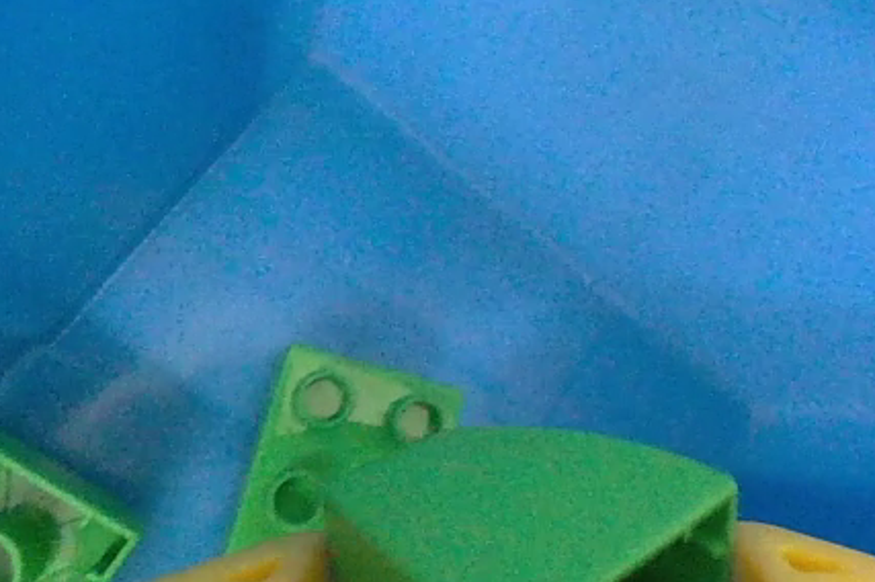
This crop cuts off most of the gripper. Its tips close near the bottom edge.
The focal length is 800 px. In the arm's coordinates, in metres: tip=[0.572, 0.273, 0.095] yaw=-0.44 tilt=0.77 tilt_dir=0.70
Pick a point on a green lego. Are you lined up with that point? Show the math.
Green lego: pixel (531, 578)
Spot straight below the gripper: (532, 566)
Gap right in the image: about -0.011 m
Gap up in the image: about 0.002 m
Image right, in the arm's axes = (cos(yaw), sin(yaw)) = (cos(-0.44), sin(-0.44)) = (0.905, -0.426)
Image up, in the arm's axes = (-sin(yaw), cos(yaw)) = (0.426, 0.905)
Move = gap right * image right + gap up * image up = -0.011 * (0.905, -0.426) + 0.002 * (0.426, 0.905) = (-0.009, 0.006) m
Target = tip + move = (0.572, 0.273) + (-0.009, 0.006) = (0.563, 0.279) m
Length of the move = sqrt((-0.009)^2 + 0.006^2) = 0.011 m
Lined up (within 0.02 m)? 0.011 < 0.02, so yes
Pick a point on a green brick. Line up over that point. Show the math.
Green brick: pixel (341, 414)
Spot straight below the gripper: (532, 566)
Gap right in the image: about -0.016 m
Gap up in the image: about 0.020 m
Image right, in the arm's axes = (cos(yaw), sin(yaw)) = (cos(-0.44), sin(-0.44)) = (0.905, -0.426)
Image up, in the arm's axes = (-sin(yaw), cos(yaw)) = (0.426, 0.905)
Move = gap right * image right + gap up * image up = -0.016 * (0.905, -0.426) + 0.020 * (0.426, 0.905) = (-0.006, 0.025) m
Target = tip + move = (0.572, 0.273) + (-0.006, 0.025) = (0.566, 0.298) m
Length of the move = sqrt((-0.006)^2 + 0.025^2) = 0.026 m
Lined up to begin with (within 0.02 m)? 0.026 >= 0.02, so no
